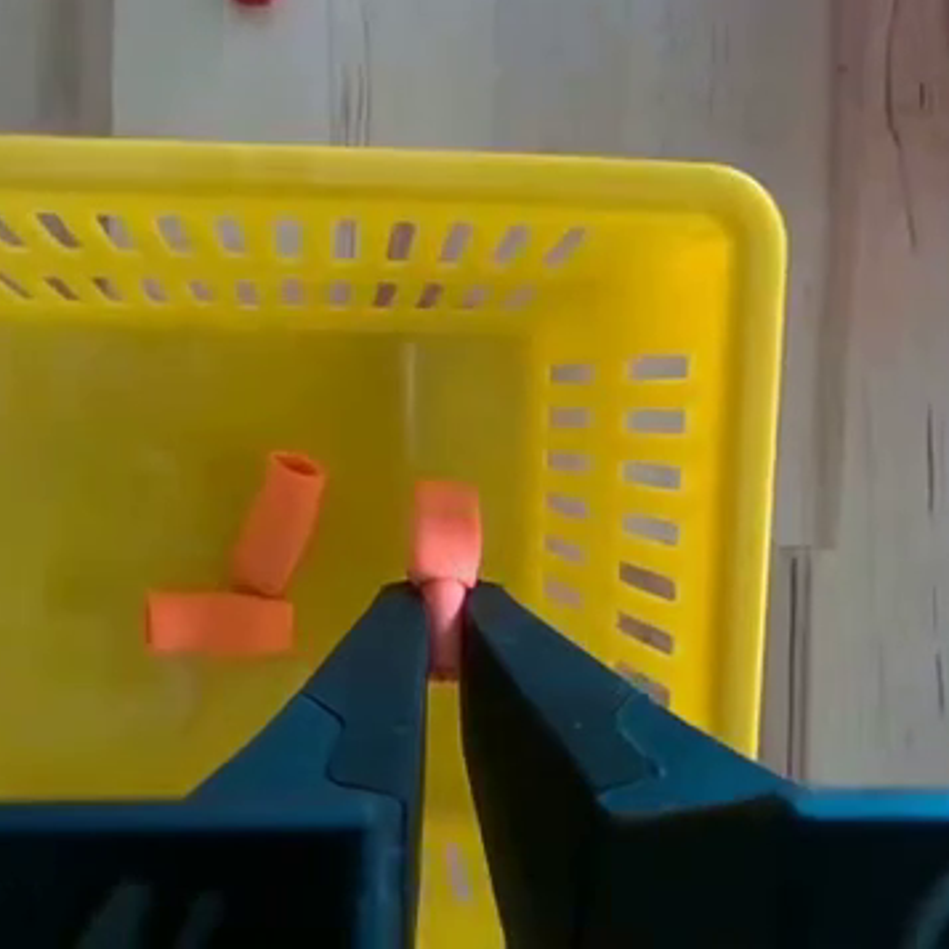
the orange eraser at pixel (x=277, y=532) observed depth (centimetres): 14.3
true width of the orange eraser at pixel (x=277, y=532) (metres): 0.011
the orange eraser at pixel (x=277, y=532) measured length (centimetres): 2.5
